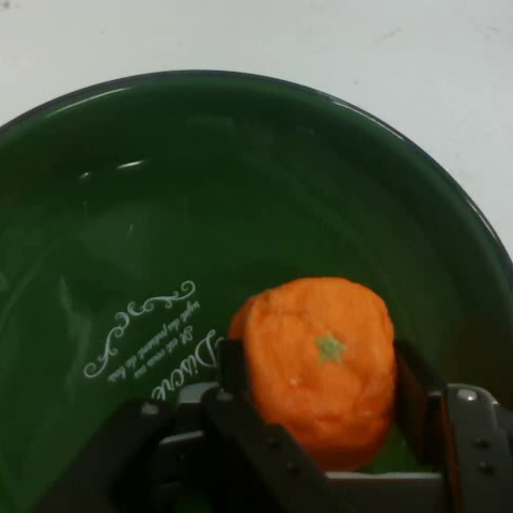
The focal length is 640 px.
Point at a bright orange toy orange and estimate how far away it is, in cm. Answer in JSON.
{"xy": [323, 369], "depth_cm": 16.5}
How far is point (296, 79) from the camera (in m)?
0.290
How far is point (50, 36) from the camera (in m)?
0.303
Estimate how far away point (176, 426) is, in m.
0.137
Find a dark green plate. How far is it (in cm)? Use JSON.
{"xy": [30, 268], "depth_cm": 24.7}
